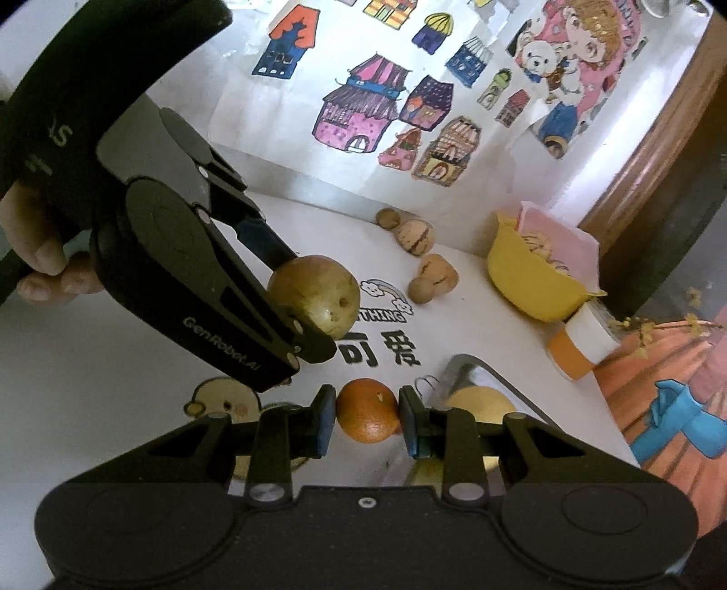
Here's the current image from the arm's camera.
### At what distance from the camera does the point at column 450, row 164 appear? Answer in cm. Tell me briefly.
About 39.9 cm.

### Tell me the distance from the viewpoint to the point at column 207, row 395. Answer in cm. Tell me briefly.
Roughly 15.9 cm from the viewpoint.

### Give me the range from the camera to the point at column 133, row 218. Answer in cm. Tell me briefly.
That's 7.1 cm.

